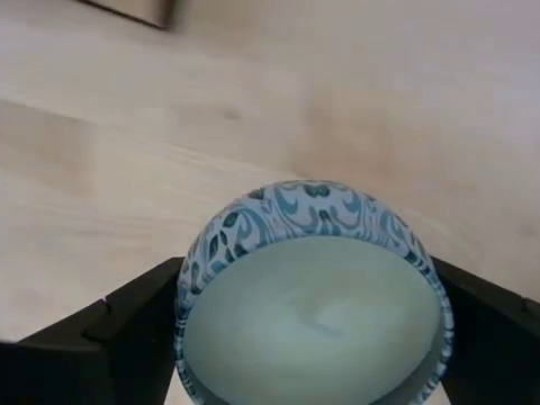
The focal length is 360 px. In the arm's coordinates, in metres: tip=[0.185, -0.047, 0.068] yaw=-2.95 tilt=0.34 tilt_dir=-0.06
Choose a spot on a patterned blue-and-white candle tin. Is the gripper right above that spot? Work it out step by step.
Patterned blue-and-white candle tin: at (313, 304)
Where the gripper would land: (297, 267)
Gap right in the picture ≈ 0.011 m
Gap up in the picture ≈ 0.007 m, after correcting for the viewing angle (in raw pixels, the point is below the landing spot)
Picture right, in the arm's axes = (cos(yaw), sin(yaw)) = (cos(-2.95), sin(-2.95)) = (-0.982, -0.190)
Picture up, in the arm's axes = (-sin(yaw), cos(yaw)) = (0.190, -0.982)
Move = gap right · picture right + gap up · picture up = 0.011 · (-0.982, -0.190) + 0.007 · (0.190, -0.982) = (-0.009, -0.009) m
Target = tip + move = (0.185, -0.047) + (-0.009, -0.009) = (0.176, -0.056) m
Distance to move = √((-0.009)² + (-0.009)²) = 0.013 m
Lined up (within 0.02 m)? 0.013 < 0.02, so yes
